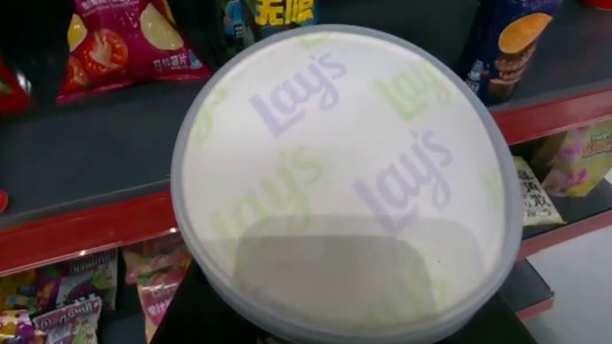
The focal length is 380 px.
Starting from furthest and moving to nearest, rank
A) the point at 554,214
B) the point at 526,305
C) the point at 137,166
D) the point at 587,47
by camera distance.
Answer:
the point at 526,305 → the point at 554,214 → the point at 587,47 → the point at 137,166

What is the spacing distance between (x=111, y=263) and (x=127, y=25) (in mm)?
499

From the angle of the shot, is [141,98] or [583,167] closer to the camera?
[141,98]

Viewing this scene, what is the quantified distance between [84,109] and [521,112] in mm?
460

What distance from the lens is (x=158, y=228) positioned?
0.32m

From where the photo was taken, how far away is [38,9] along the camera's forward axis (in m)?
0.45

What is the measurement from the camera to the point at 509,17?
13.99 inches

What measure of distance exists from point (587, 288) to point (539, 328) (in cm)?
25.6

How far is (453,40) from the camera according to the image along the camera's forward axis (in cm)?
50.8

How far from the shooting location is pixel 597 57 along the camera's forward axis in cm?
47.6

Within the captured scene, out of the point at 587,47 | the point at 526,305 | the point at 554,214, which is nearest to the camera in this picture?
the point at 587,47

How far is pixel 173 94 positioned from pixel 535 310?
3.964 feet

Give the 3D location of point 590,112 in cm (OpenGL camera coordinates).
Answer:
(32.2, 6.7, -43.7)

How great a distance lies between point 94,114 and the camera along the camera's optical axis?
0.39 metres

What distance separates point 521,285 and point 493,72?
1.00m

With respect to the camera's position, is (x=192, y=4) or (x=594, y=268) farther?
(x=594, y=268)

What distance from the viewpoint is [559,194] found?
2.883 ft

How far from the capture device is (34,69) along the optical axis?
1.452ft

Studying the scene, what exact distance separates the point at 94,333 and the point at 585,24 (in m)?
0.88

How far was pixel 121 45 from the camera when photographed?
0.38 metres

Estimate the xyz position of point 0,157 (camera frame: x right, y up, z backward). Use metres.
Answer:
(-0.287, 0.014, -0.342)

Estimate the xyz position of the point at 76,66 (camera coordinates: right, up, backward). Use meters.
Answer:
(-0.244, 0.111, -0.392)

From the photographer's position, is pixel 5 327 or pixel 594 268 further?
pixel 594 268
